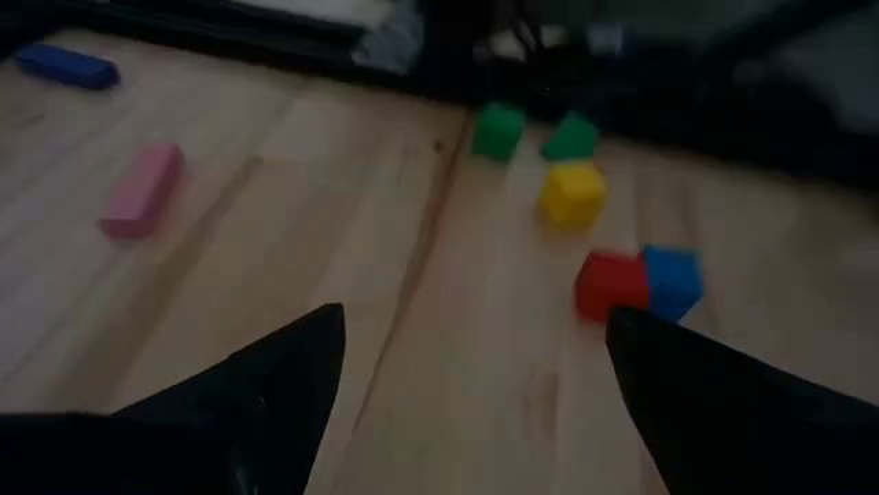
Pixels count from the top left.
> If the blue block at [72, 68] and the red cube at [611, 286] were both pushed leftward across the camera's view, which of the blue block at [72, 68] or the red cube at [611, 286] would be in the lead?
the blue block
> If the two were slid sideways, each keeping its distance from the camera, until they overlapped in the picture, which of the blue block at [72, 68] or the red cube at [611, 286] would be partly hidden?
the blue block
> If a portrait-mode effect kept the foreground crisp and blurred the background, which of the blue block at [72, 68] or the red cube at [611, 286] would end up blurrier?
the blue block
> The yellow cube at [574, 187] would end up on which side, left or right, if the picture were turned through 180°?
left
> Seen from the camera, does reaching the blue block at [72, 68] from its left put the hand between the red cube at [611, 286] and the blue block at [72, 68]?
no
